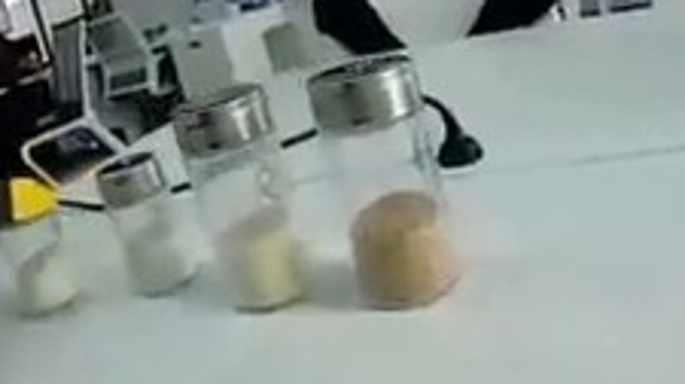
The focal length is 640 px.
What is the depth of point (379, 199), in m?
0.320
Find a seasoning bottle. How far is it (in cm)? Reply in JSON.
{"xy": [369, 105], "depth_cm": 30.5}
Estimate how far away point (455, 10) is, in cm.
115.6
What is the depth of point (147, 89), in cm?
371.1
